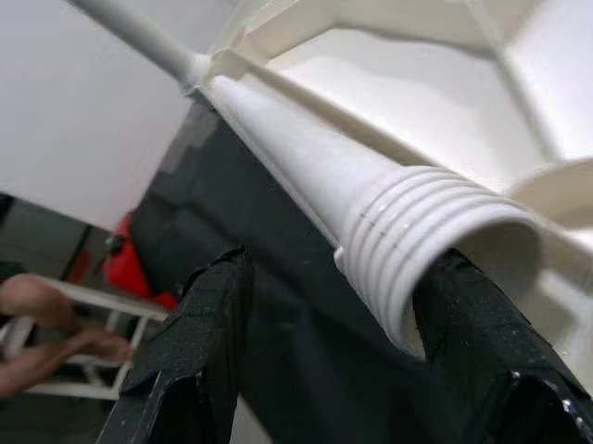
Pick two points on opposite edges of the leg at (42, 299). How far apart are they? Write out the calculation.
Actual size ≈ 9.2 cm
Edges: (36, 321), (47, 286)
Size in the image = √((47 − 36)² + (321 − 286)²) = 37 px
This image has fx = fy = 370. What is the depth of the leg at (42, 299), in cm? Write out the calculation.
Depth = focal length × actual size / size in the image = 370 × 9.2 / 37 = 92.0 cm
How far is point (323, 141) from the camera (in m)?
0.15
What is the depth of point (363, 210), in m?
0.09
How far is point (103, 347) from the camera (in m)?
0.96
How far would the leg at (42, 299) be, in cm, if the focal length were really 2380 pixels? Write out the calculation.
Depth = focal length × actual size / size in the image = 2380 × 9.2 / 37 = 591.8 cm
